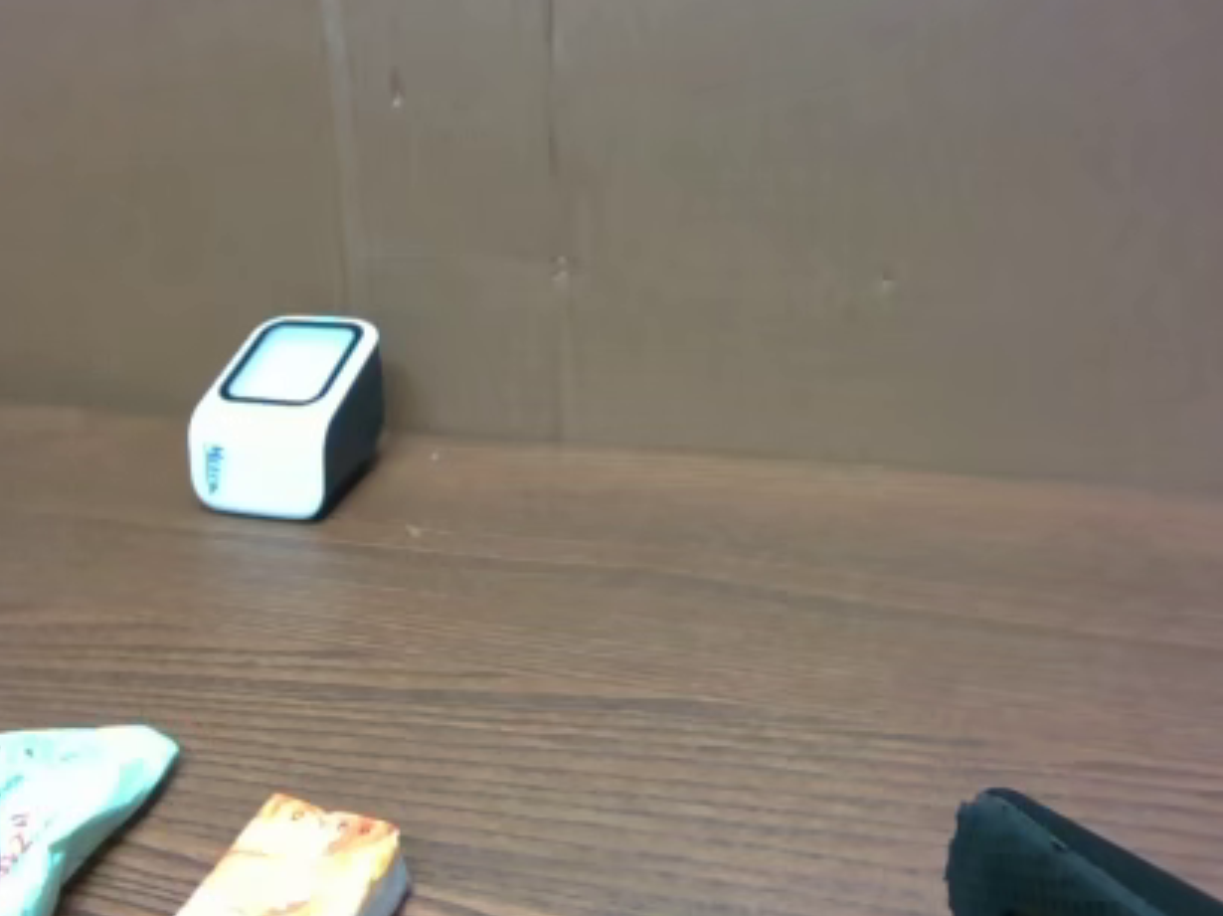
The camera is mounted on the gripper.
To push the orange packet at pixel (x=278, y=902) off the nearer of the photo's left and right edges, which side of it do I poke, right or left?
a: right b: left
a
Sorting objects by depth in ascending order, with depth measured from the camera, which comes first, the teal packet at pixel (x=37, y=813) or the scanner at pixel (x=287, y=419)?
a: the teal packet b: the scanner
a
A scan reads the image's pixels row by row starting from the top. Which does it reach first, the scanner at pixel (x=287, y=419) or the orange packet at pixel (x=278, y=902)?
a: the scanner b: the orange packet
a
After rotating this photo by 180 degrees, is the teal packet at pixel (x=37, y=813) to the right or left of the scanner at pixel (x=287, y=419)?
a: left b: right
b
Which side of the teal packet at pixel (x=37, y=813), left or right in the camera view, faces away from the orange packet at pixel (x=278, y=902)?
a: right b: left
b
